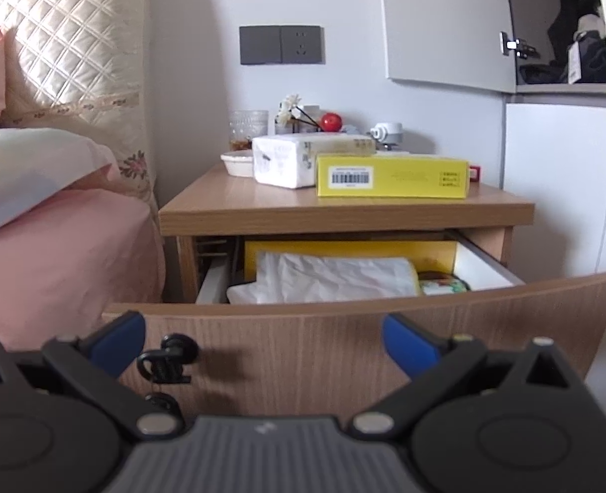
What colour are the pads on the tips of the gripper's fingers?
The pads on the gripper's fingertips are blue.
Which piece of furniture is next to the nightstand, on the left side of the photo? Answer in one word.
Bed
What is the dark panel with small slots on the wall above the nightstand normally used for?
Plugging in electrical devices
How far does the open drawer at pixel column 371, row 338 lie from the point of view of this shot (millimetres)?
Approx. 217 mm.
